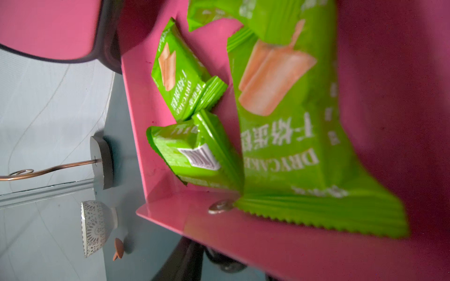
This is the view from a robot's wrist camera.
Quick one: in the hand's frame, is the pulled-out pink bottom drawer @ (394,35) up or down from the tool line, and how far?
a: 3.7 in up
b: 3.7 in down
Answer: a
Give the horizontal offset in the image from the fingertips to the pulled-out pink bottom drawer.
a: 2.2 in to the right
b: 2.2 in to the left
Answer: a
